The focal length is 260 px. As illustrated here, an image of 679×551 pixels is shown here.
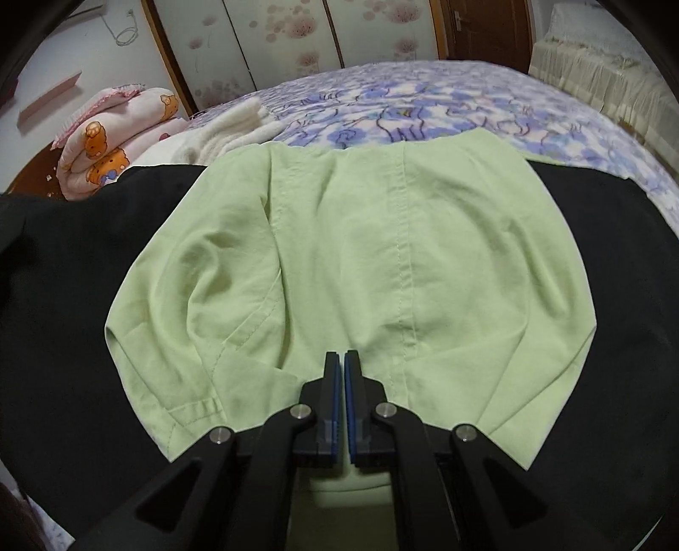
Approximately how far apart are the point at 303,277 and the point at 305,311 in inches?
0.74

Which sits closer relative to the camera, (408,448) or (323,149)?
(408,448)

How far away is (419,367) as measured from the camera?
99 mm

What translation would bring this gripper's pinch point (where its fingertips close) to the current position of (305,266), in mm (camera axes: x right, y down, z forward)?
(-19, -50, 7)

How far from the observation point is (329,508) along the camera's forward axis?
2.90 inches

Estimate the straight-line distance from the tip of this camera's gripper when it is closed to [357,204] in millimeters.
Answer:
93

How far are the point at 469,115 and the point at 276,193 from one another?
0.919 feet

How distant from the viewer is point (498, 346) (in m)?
0.093

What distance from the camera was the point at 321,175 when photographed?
0.550 ft

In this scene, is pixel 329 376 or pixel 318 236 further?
pixel 318 236

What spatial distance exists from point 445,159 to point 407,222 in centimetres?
6.5

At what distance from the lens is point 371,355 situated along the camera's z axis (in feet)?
0.353

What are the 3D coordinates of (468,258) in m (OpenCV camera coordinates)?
(0.063, -0.016, 0.115)

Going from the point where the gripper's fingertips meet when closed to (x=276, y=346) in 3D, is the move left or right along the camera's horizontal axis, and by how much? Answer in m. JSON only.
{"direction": "left", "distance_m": 0.030}

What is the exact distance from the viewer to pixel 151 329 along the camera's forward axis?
11.5 centimetres

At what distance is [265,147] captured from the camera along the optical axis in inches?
7.17

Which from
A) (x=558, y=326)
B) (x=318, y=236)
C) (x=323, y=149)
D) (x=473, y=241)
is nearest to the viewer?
(x=558, y=326)

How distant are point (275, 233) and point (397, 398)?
0.111 m

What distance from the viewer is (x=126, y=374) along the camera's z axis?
10.5cm

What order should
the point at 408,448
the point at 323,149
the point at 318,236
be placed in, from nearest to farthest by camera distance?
1. the point at 408,448
2. the point at 318,236
3. the point at 323,149

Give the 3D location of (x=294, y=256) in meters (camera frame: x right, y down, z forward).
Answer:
(-0.025, -0.019, 0.140)

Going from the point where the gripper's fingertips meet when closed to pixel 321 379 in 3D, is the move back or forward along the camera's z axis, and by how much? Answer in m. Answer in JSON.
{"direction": "back", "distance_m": 0.032}

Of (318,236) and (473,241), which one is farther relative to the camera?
(318,236)

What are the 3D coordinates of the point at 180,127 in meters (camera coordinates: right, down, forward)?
(-0.817, -0.838, 0.940)

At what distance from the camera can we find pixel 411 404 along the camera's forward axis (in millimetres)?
93

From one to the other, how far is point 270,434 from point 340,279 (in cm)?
8.1

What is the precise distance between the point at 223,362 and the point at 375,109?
14.18 inches
